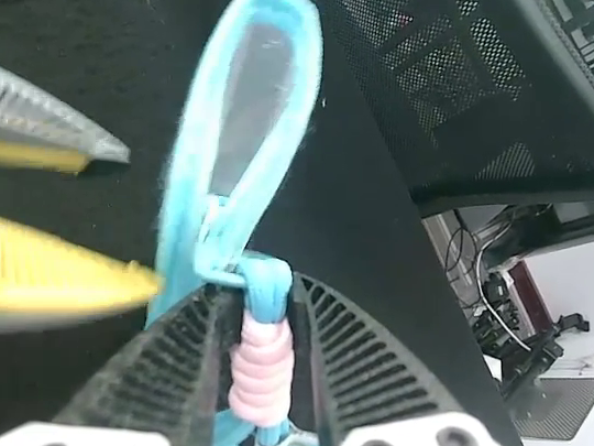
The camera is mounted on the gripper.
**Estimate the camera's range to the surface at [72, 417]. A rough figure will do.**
82 mm.

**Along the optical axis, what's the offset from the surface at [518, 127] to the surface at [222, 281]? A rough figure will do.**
-328 mm.

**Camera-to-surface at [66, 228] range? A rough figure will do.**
317 mm.

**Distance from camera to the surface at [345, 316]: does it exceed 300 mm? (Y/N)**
N.

